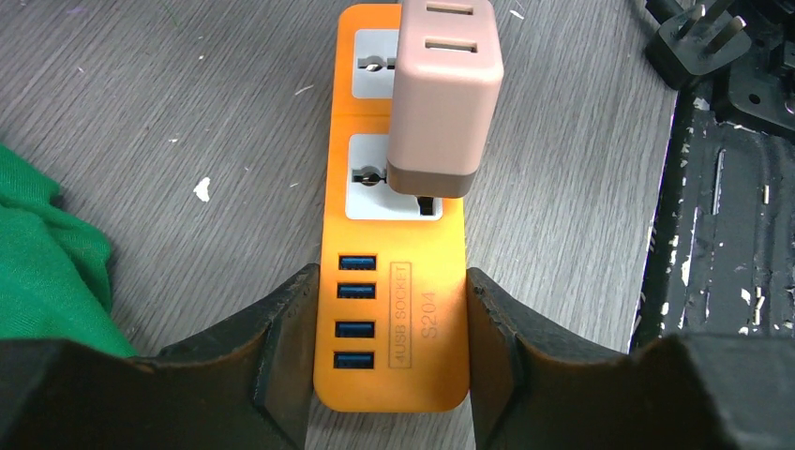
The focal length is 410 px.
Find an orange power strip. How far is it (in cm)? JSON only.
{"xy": [393, 342], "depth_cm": 12.6}
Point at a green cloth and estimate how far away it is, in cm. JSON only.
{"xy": [56, 300], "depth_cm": 12.0}
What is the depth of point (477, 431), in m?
0.12
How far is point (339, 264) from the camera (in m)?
0.14
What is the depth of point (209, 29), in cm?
19.3
